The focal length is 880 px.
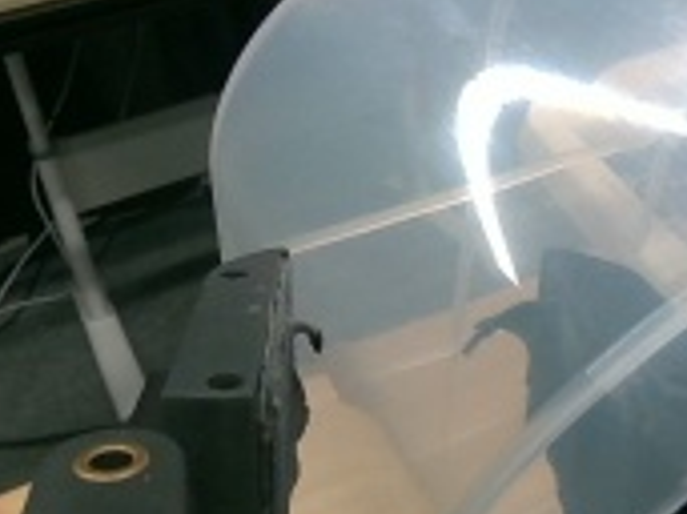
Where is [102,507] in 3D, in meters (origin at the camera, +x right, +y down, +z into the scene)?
(-0.019, 0.020, 0.067)

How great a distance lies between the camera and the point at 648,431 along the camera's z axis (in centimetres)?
7.8

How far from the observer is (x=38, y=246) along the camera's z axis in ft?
6.715

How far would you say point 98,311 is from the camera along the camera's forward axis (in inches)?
68.67

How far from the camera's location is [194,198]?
2.240 m

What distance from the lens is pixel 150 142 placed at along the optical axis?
172.5cm

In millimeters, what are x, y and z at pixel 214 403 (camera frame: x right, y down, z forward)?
(-12, 13, 79)

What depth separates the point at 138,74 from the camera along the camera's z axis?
1975 millimetres

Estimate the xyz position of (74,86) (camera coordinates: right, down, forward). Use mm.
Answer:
(-570, -359, 1896)

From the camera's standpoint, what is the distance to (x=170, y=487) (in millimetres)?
69

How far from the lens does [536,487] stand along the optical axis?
0.269 feet

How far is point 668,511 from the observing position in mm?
74
